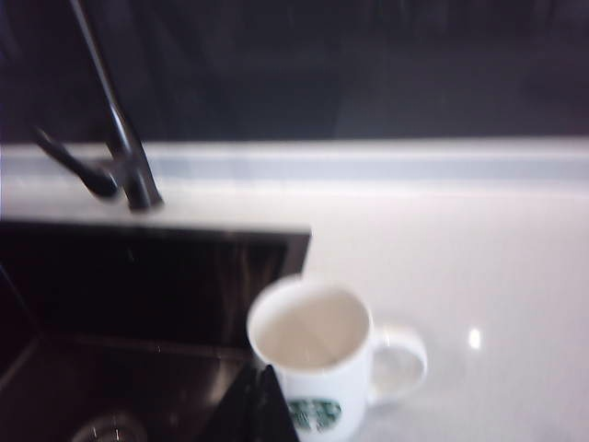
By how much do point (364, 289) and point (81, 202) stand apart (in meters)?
0.47

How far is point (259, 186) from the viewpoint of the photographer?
2.047 feet

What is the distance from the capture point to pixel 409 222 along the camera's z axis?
1.744 ft

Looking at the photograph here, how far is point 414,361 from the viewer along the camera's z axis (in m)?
0.31

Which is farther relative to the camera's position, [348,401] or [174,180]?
[174,180]

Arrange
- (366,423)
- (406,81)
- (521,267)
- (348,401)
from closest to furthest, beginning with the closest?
(348,401) < (366,423) < (521,267) < (406,81)

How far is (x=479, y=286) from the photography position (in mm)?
431

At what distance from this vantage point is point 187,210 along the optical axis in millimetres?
607

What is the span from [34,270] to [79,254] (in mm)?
68

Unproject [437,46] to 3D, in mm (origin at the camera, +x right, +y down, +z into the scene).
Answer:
(162, -204, 495)

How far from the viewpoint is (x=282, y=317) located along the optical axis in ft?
1.04

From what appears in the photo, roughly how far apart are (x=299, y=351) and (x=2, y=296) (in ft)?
1.45

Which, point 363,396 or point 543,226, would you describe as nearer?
point 363,396

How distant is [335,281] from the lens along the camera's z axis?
457 millimetres

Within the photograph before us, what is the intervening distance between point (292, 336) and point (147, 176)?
36.6 centimetres

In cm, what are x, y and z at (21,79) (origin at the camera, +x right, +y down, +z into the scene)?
(-41.0, -20.7, 61.8)

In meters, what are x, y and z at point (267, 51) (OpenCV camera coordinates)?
(-0.041, -0.214, 0.532)

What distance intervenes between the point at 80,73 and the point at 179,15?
0.594ft

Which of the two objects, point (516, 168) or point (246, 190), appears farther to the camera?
point (246, 190)

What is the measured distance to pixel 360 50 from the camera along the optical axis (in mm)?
512

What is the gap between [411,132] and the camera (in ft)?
1.83

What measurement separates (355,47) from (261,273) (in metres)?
0.29

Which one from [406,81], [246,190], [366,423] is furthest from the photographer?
[246,190]
